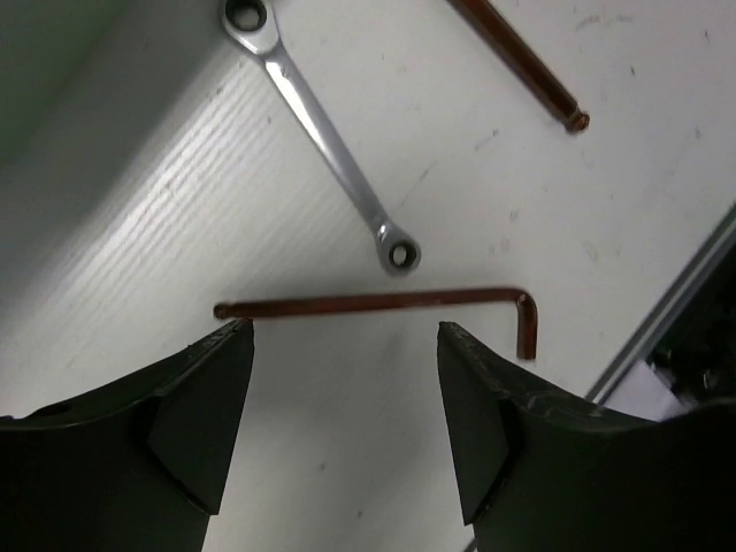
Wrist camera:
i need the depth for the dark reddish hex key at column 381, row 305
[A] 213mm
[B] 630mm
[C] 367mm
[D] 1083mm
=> A
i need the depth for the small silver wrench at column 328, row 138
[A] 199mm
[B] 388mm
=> A
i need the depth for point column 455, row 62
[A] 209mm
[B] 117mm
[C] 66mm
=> A
